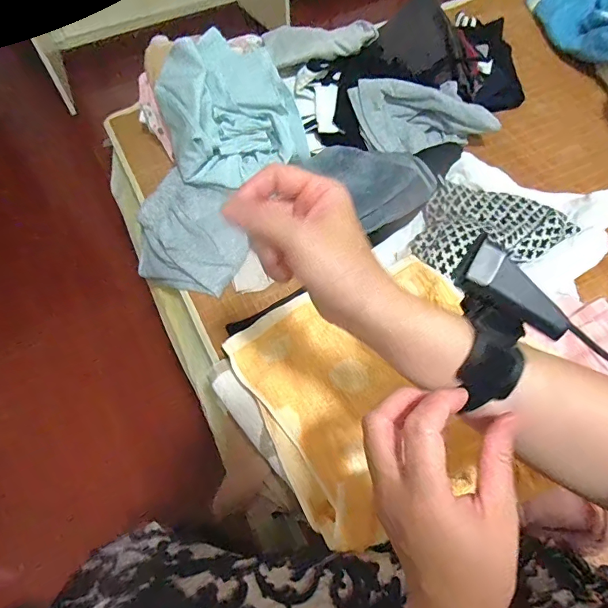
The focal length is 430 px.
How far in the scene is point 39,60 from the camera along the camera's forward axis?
4.553 feet

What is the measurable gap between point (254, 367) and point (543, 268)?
428mm

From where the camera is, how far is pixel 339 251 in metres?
0.26

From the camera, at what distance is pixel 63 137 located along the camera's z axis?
1544 millimetres

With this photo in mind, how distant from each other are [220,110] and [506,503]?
690 mm

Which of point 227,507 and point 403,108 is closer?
point 227,507

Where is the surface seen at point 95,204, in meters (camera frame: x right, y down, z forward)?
(-0.811, -0.389, 1.681)

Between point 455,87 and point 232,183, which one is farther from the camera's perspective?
point 455,87

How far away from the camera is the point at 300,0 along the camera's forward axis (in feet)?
6.62

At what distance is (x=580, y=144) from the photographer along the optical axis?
2.668ft

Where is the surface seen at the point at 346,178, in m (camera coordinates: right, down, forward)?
(0.069, -0.206, 0.706)

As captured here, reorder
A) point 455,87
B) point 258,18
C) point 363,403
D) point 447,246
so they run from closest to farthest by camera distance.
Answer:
point 363,403 → point 447,246 → point 455,87 → point 258,18

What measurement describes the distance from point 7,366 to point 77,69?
101.9 centimetres

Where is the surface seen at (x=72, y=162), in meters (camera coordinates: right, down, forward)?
(-0.853, -0.524, 1.592)

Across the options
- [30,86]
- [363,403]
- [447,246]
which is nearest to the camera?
[363,403]

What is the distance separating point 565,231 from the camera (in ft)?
2.10

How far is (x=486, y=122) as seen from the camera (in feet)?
2.48

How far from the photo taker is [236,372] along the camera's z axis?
498mm

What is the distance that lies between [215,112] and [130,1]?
143.1 centimetres

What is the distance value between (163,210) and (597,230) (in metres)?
0.67

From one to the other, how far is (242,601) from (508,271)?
11.70 inches

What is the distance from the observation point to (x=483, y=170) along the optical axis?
0.74 m
